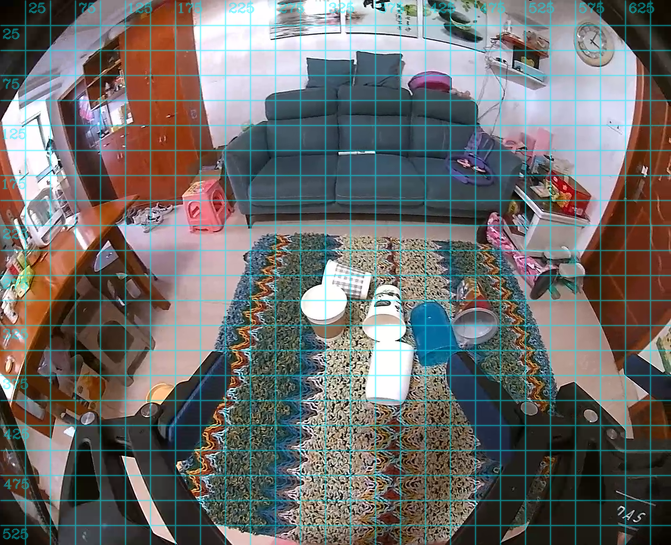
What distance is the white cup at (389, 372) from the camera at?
35.2 centimeters
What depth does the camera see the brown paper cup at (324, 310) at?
39.6 centimeters
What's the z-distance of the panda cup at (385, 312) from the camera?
40.3 centimeters
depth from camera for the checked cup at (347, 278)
47.3 centimeters
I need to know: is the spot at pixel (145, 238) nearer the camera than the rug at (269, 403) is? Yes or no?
No
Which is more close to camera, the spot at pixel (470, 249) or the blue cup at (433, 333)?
The blue cup at (433, 333)
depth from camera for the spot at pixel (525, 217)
155.0 centimeters
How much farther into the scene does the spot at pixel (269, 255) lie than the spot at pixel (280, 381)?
21.9 centimeters
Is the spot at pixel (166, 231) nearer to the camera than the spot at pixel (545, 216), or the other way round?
The spot at pixel (545, 216)
